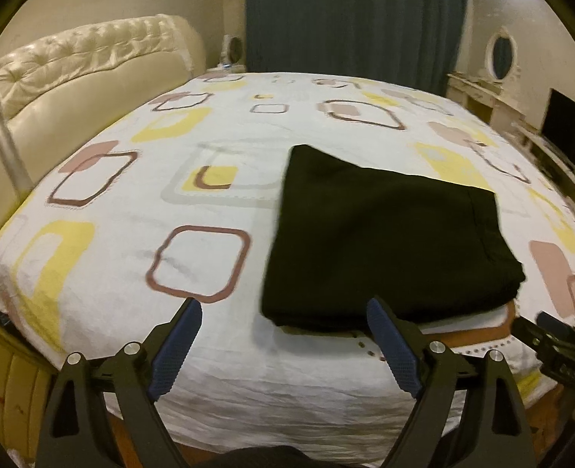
Operator: Of the spot at pixel [469, 348] and the spot at pixel [416, 212], which has the smaller depth? Reply in plain English.
Robot: That would be the spot at pixel [469, 348].
Operator: From the camera's point of view, is the spot at pixel [427, 259] more than 100 mm away? True or false?
Robot: true
Operator: depth from camera for the spot at pixel [180, 258]
A rough figure will do. Reply in plain English.
Robot: 242 mm, roughly.
Operator: Need to know how much deeper the spot at pixel [375, 206] is than the spot at pixel [335, 382]. A rough figure will do. Reply in plain English.
Robot: The spot at pixel [375, 206] sits 69 mm further back.
Operator: I'd like the distance from the camera to the spot at pixel [231, 152]. A rough figure will do. Reply in plain English.
Robot: The depth is 422 mm.
Operator: Can you estimate how far the spot at pixel [231, 152] is from the spot at pixel [180, 258]? A rough figure will do. Reply in plain English.
Robot: I'd say 259 mm.
Operator: How far is the spot at pixel [375, 206] from the spot at pixel [335, 382]? A rough figure will do. Reply in plain English.
Robot: I'd say 170 mm.
Operator: Now find how far the spot at pixel [427, 259] is from the spot at pixel [416, 212]. A rough figure will do. Reply in plain English.
Robot: Just about 60 mm.
